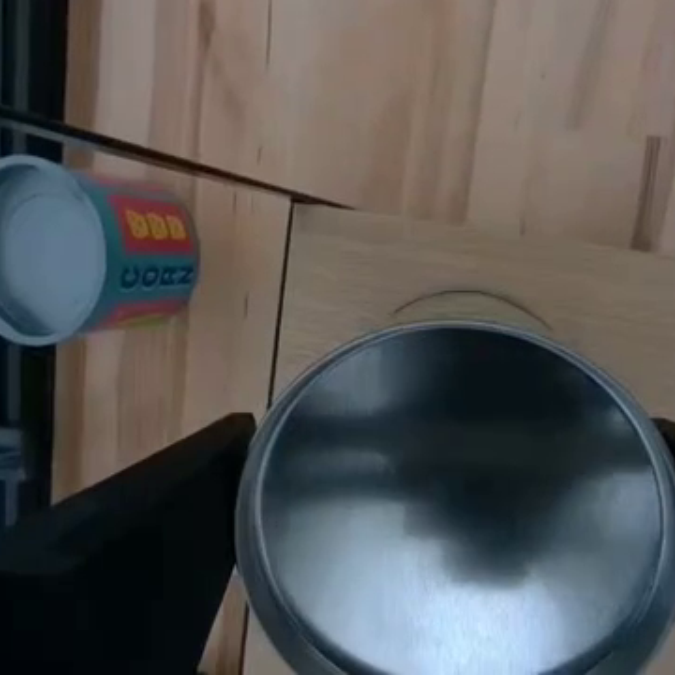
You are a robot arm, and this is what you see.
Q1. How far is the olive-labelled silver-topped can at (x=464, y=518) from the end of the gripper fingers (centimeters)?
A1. 2.1 centimeters

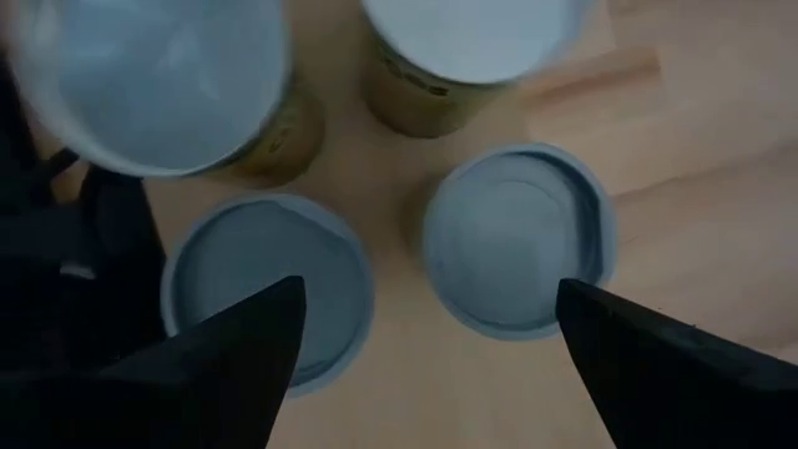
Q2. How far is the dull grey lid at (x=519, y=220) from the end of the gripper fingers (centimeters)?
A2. 4.7 centimeters

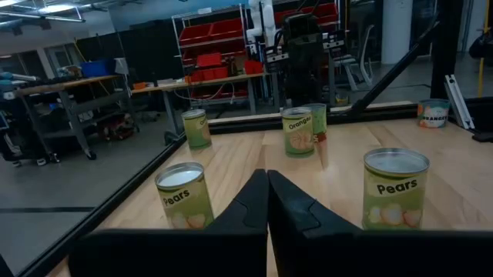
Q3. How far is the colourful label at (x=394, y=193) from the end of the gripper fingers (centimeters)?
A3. 22.8 centimeters

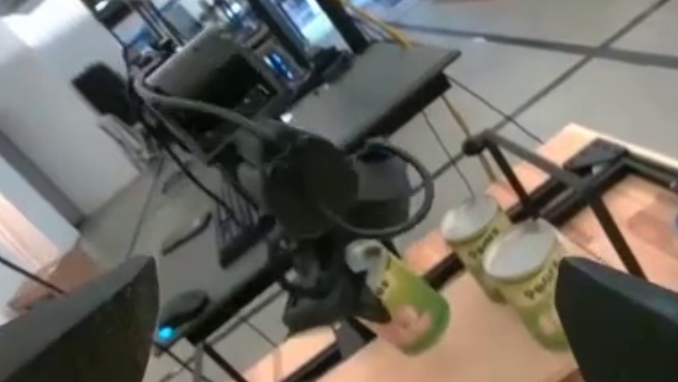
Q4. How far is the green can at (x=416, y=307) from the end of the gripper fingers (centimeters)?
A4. 42.7 centimeters

